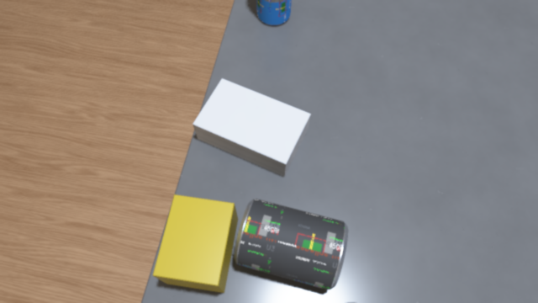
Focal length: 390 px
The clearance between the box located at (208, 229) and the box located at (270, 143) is 0.075 m.
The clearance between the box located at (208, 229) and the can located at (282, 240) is 0.008 m.
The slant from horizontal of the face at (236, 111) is 0°.
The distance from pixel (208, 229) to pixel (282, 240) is 0.079 m.
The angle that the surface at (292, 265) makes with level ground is 49°.
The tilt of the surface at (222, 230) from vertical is 90°.
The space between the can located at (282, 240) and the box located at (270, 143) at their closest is 0.051 m.
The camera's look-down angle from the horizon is 64°.
